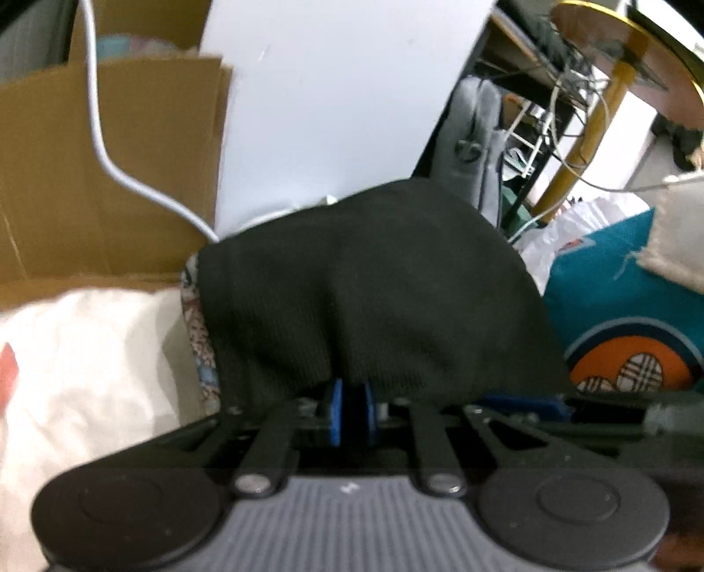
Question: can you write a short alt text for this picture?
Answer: a gripper in front of a dark folded fabric item, with household clutter behind it.

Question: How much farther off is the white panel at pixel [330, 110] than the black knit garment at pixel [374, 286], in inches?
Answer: 2.1

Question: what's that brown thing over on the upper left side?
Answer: it's a cardboard box with its top open.

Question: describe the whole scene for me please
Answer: a black gripper at the bottom of the view faces a dark, bulky piece of fabric. behind it there's a white panel and a white cable, and off to the right are a grey bag, tangled wires and a round-topped stand with a yellow post. pale cloth lies on the left and a teal item with an orange design sits on the right.

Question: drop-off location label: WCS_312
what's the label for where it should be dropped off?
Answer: the drop-off location label is WCS_312.

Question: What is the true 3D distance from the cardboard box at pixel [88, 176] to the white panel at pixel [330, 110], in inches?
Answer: 8.5

